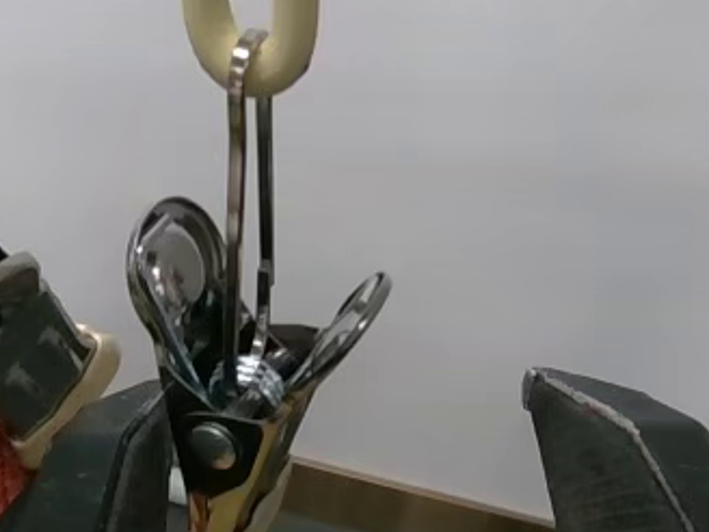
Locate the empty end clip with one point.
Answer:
(230, 429)

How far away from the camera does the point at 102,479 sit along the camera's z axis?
7.4cm

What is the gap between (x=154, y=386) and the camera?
0.314ft

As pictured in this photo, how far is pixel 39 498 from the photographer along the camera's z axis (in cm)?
7.3

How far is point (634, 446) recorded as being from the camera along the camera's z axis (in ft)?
0.262

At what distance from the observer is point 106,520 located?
6.9 cm
